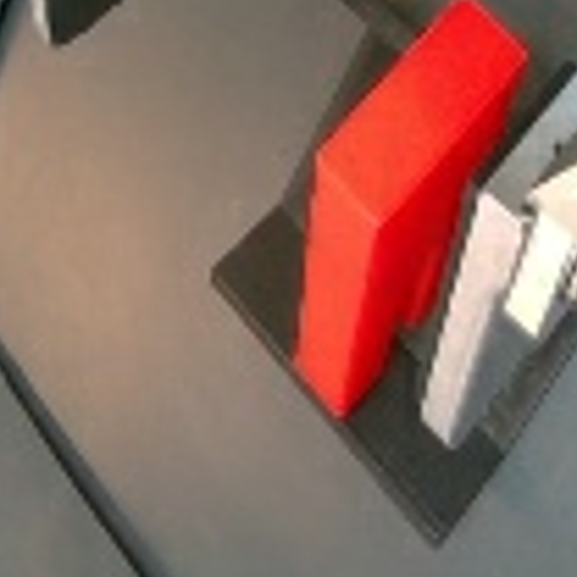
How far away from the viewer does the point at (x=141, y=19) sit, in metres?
about 0.402 m

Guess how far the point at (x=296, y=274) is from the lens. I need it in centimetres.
about 35.5 cm

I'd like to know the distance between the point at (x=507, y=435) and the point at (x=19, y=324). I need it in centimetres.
about 24.9 cm

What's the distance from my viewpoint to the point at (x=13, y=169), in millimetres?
about 438 mm

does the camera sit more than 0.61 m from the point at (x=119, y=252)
nope

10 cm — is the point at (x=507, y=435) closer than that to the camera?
nope

